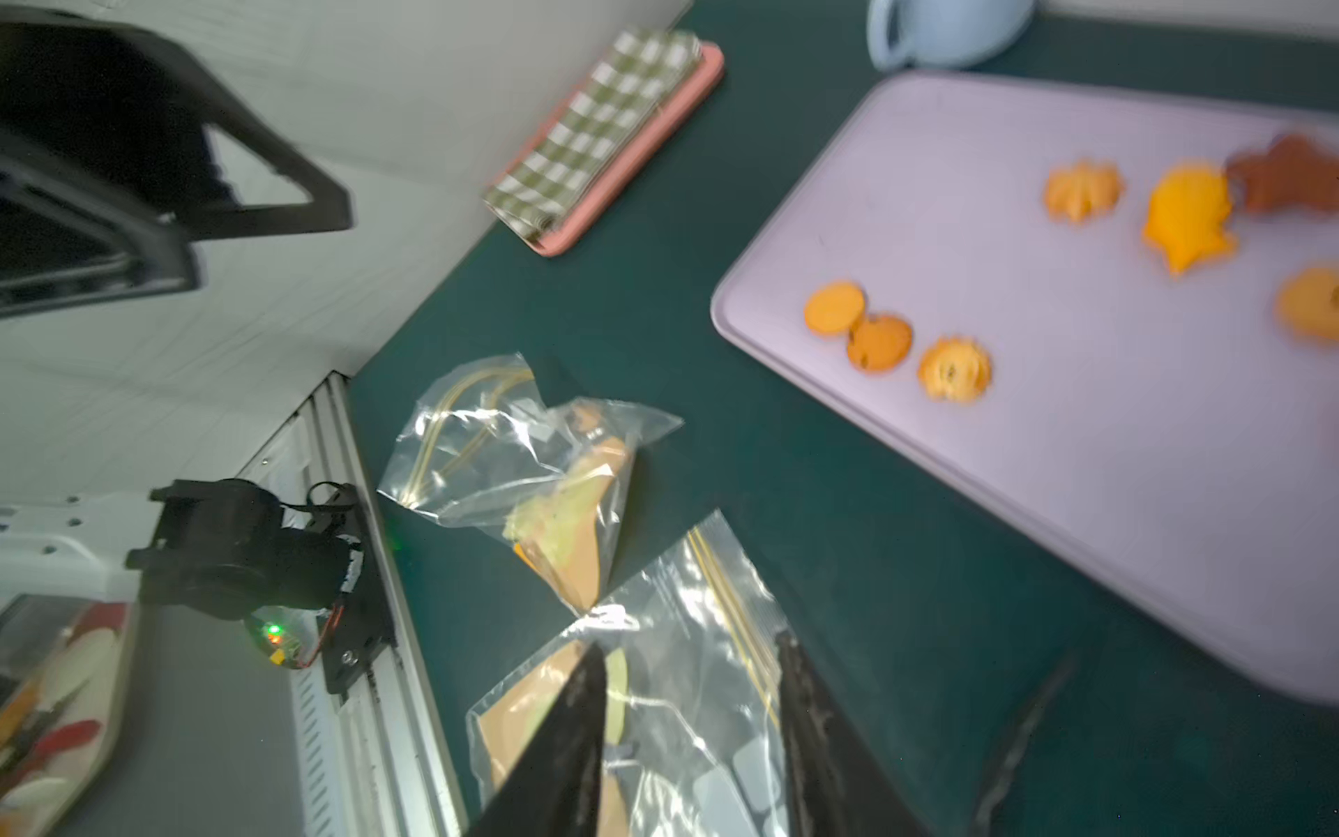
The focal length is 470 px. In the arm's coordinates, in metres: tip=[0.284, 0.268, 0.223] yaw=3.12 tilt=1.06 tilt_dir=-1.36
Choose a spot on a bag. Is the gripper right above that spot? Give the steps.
Bag: at (504, 466)
Going straight down, the gripper lands at: (834, 701)
Gap right in the picture ≈ -0.229 m
Gap up in the picture ≈ 0.153 m
Picture right, in the arm's axes = (cos(yaw), sin(yaw)) = (cos(3.12), sin(3.12)) = (-1.000, 0.022)
Picture up, in the arm's axes = (-sin(yaw), cos(yaw)) = (-0.022, -1.000)
Move = gap right × picture right + gap up × picture up = -0.229 × (-1.000, 0.022) + 0.153 × (-0.022, -1.000) = (0.226, -0.158) m
Goal = tip + move = (0.284, 0.268) + (0.226, -0.158) = (0.510, 0.110) m
Length of the move = √(0.226² + (-0.158)²) = 0.276 m
Lined up (within 0.02 m)? 0.276 ≥ 0.02, so no
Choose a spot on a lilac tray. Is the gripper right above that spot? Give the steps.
Lilac tray: at (1146, 440)
Going straight down, the gripper lands at: (834, 701)
Gap right in the picture ≈ 0.179 m
Gap up in the picture ≈ 0.110 m
Picture right, in the arm's axes = (cos(yaw), sin(yaw)) = (cos(3.12), sin(3.12)) = (-1.000, 0.022)
Picture up, in the arm's axes = (-sin(yaw), cos(yaw)) = (-0.022, -1.000)
Move = gap right × picture right + gap up × picture up = 0.179 × (-1.000, 0.022) + 0.110 × (-0.022, -1.000) = (-0.181, -0.106) m
Goal = tip + move = (0.284, 0.268) + (-0.181, -0.106) = (0.103, 0.162) m
Length of the move = √((-0.181)² + (-0.106)²) = 0.210 m
Lined up (within 0.02 m)? 0.210 ≥ 0.02, so no
